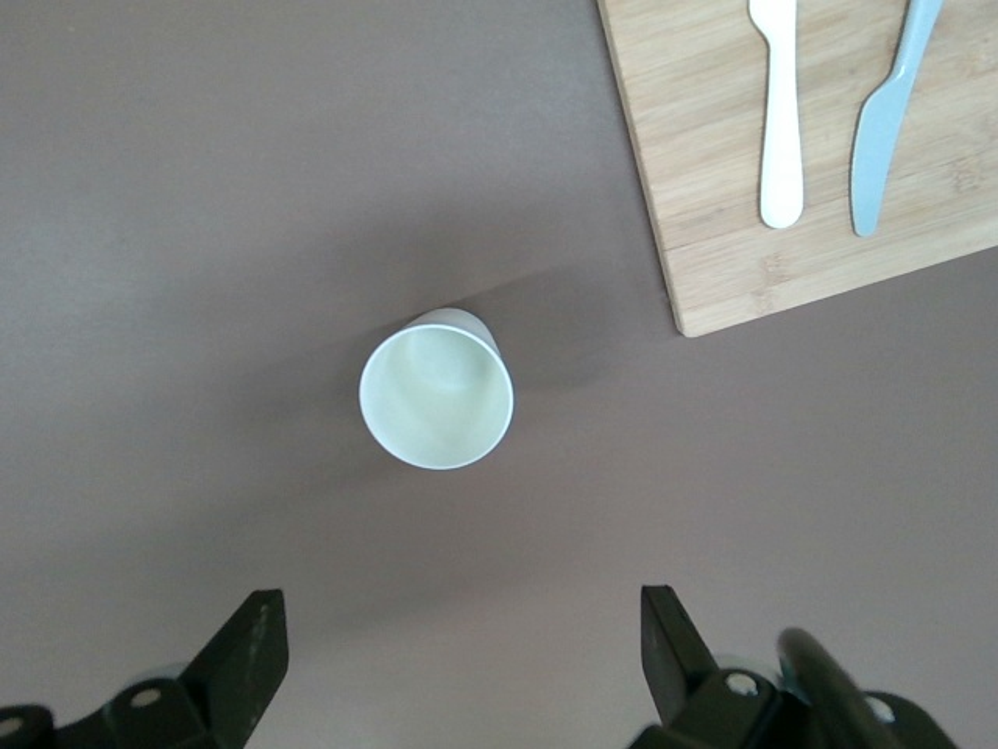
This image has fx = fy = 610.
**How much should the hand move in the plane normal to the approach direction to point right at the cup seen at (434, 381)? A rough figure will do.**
left 3 centimeters / up 3 centimeters

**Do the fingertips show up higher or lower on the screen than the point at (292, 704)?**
higher

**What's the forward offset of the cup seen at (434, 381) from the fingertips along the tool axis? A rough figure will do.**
22 centimeters

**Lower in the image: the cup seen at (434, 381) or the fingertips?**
the fingertips

